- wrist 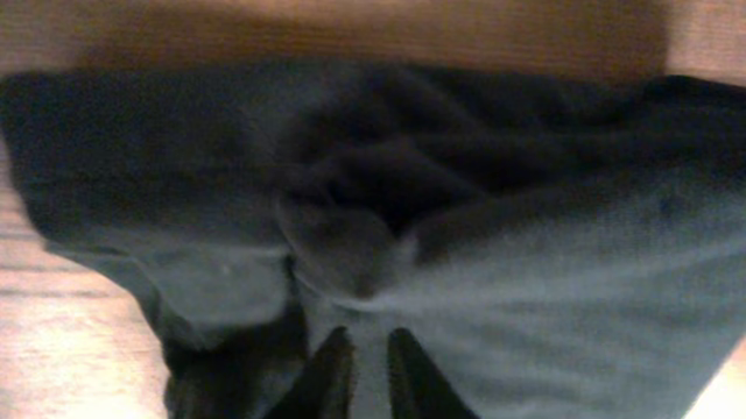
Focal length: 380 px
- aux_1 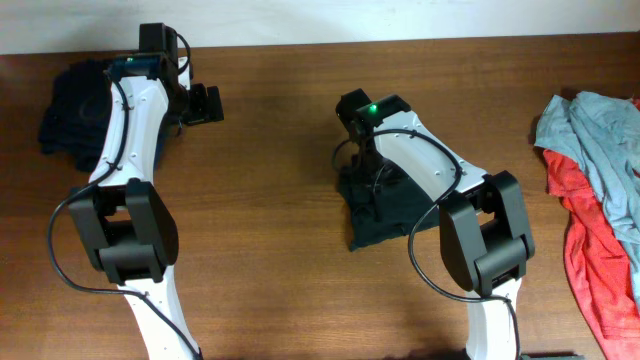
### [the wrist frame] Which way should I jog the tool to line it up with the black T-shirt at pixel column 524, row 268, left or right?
right

